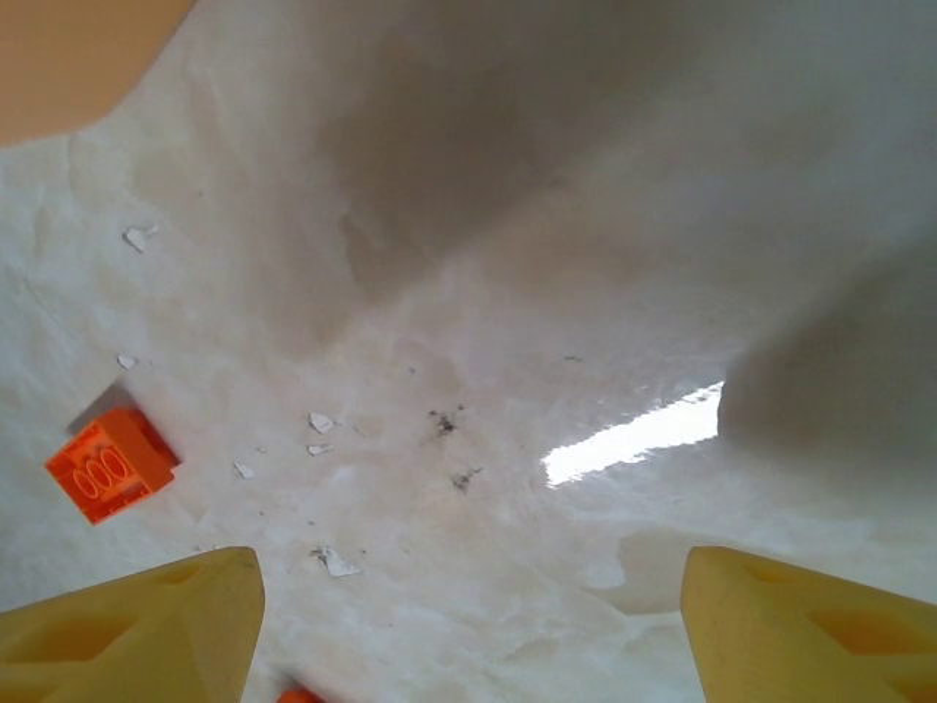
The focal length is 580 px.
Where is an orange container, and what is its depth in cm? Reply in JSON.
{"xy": [119, 462], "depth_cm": 19.8}
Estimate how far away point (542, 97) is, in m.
0.095
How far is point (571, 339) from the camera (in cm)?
11.2
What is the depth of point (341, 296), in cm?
13.4
